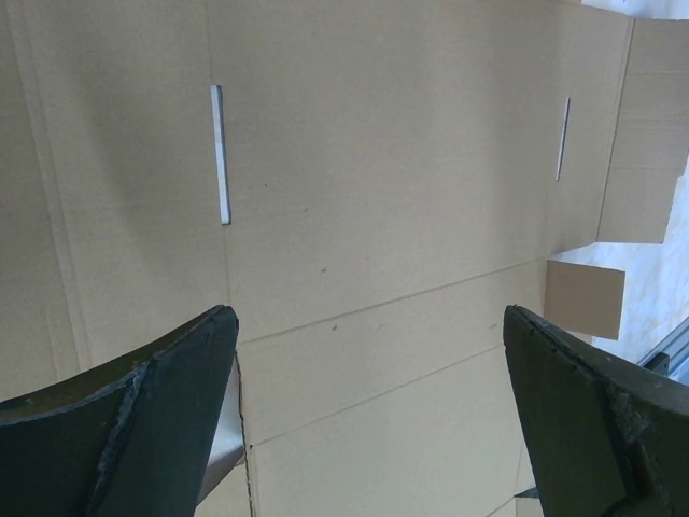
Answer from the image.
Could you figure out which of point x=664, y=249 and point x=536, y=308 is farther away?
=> Point x=664, y=249.
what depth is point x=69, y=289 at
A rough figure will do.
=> 19 centimetres.
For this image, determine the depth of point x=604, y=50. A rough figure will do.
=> 33 centimetres.
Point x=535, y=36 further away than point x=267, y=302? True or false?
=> True.
